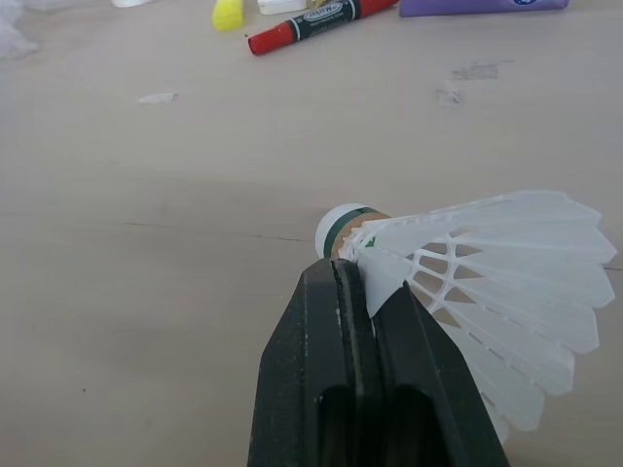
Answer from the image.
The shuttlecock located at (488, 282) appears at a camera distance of 10.6 centimeters.
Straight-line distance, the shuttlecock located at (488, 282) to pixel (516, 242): 1.3 centimeters.
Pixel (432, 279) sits 11.4 centimeters from the camera.
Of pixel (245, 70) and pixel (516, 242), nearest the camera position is pixel (516, 242).
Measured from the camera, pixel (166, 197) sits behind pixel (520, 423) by 9.3 centimeters.
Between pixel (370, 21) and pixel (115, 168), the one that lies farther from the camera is pixel (370, 21).
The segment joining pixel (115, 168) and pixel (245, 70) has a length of 12.4 centimeters.
